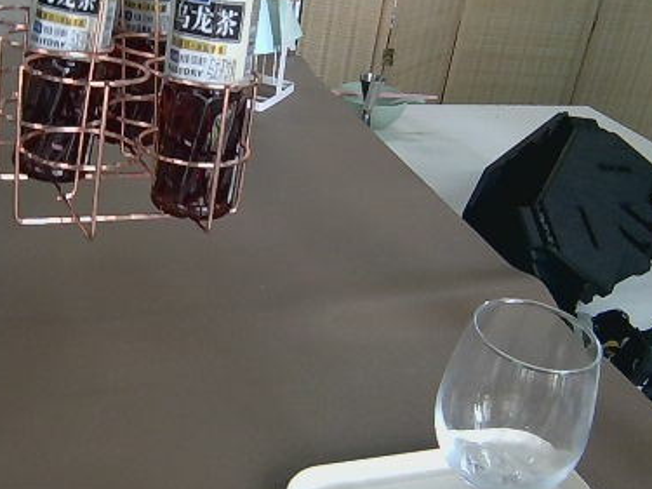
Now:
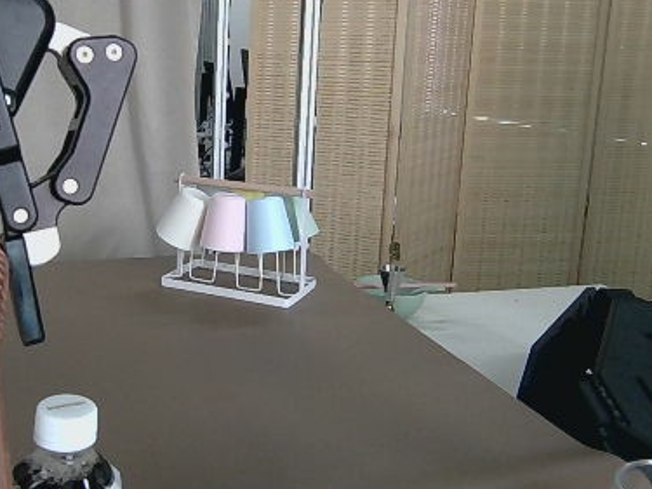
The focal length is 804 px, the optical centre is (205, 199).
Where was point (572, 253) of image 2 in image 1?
[571, 70]
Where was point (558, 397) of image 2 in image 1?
[498, 219]
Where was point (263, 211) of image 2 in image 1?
hidden
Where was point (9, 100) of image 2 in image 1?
moved
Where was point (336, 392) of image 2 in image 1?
[290, 199]
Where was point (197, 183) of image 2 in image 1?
out of view
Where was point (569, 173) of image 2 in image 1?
out of view
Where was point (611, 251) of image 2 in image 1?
[611, 70]
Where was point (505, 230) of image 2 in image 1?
[506, 41]
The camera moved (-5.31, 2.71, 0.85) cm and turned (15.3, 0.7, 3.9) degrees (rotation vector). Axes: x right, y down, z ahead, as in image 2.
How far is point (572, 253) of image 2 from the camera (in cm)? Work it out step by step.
In image 1: (571, 70)
Lens distortion: small
Without the rotation = (571, 70) rotated by (-15.3, -0.7, -3.9) degrees = (553, 262)
Shift in x = 553 − 572 = -19 px
Pixels from centre = 553 − 205 = 348 px
Depth = (focal length × move right − pixels from centre × move ahead) ÷ shift = (804 × (-5.31) − 348 × 0.85) ÷ (-19) = (-4269.24 − 295.8) ÷ (-19) = -4565.04 ÷ (-19) = 240.3 cm
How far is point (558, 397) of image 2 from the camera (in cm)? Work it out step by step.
In image 1: (498, 219)
Lens distortion: small
Without the rotation = (498, 219) rotated by (-15.3, -0.7, -3.9) degrees = (507, 419)
Shift in x = 507 − 558 = -51 px
Pixels from centre = 507 − 205 = 302 px
Depth = (focal length × move right − pixels from centre × move ahead) ÷ shift = (804 × (-5.31) − 302 × 0.85) ÷ (-51) = (-4269.24 − 256.7) ÷ (-51) = -4525.94 ÷ (-51) = 88.7 cm
